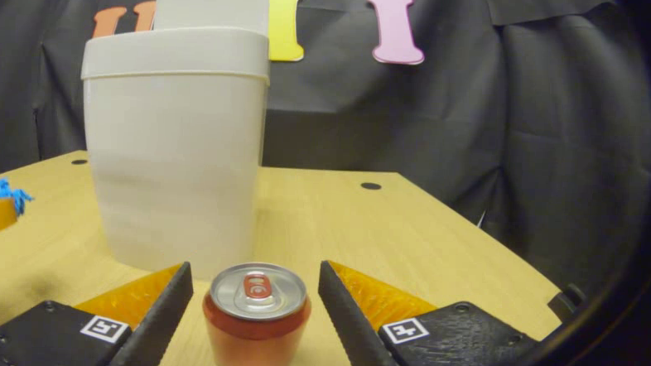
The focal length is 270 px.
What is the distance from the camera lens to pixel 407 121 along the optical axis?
2.478 ft

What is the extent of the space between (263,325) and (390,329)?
2.90 inches

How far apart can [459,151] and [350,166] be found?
370 mm

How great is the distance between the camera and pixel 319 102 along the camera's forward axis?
2.372 feet

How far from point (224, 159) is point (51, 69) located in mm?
1102

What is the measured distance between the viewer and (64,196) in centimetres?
32.8

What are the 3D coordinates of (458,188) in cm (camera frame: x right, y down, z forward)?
(45.8, 3.5, 82.3)

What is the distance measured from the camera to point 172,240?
0.231m

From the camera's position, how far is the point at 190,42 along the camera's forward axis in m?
0.166

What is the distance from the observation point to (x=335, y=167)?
79.2cm

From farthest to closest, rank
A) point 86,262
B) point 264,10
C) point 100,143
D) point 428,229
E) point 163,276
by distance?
point 428,229 > point 264,10 > point 86,262 > point 100,143 > point 163,276

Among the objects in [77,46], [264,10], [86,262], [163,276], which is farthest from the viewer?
[77,46]

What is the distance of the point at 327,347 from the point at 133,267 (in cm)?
23.4

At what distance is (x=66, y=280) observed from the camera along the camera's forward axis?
6.46 inches

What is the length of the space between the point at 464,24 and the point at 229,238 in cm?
94.8

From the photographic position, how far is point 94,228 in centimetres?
27.4

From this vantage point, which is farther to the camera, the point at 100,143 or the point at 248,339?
the point at 100,143

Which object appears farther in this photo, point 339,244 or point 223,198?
point 339,244

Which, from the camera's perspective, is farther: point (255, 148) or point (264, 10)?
point (264, 10)

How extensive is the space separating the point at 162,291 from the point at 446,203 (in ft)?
2.919

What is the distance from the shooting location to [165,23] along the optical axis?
28.6 cm

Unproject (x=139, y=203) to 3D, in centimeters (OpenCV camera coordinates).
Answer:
(-17.5, 2.8, 20.8)

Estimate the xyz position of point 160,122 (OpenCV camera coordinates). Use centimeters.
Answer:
(-13.7, -5.6, 18.4)
